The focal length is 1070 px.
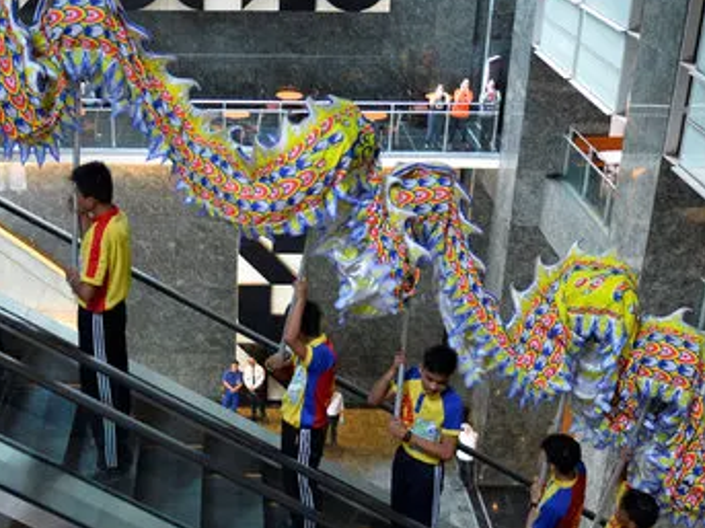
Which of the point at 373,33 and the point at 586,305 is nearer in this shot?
the point at 586,305

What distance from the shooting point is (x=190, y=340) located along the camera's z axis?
44.1 ft

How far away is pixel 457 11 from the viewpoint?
13327 mm

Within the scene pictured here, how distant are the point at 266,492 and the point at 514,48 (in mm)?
9443

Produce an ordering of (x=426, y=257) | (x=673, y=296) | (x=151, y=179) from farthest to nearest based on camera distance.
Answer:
(x=151, y=179) → (x=673, y=296) → (x=426, y=257)

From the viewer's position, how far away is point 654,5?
332 inches

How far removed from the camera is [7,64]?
14.3 feet

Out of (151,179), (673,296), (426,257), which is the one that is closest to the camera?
(426,257)

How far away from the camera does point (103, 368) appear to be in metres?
3.93

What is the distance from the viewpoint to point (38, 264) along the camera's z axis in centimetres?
1201

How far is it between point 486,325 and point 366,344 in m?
9.07

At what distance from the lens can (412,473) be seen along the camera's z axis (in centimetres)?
488

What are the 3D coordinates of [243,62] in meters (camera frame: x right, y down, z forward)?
(-1.36, -2.52, 13.34)

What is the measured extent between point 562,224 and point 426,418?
6.91 m

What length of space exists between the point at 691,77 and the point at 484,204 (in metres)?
5.46

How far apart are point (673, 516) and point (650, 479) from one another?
0.20 meters

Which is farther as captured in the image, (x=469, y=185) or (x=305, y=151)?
(x=469, y=185)

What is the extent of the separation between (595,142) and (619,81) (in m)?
2.15

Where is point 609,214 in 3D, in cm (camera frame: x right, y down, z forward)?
(243, -47, 1009)

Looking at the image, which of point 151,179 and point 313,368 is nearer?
point 313,368

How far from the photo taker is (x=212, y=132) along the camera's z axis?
4758 mm

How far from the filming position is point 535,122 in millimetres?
11807

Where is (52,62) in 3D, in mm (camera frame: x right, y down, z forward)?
(-1257, -844, 4467)
